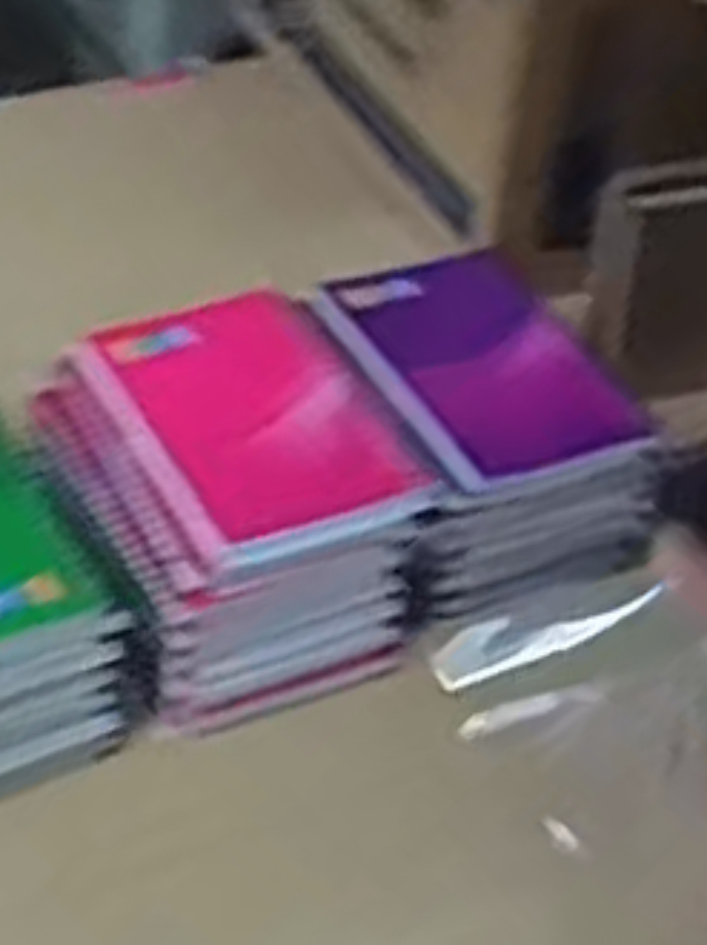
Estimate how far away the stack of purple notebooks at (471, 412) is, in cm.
70.6
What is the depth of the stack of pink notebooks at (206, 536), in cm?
67.2
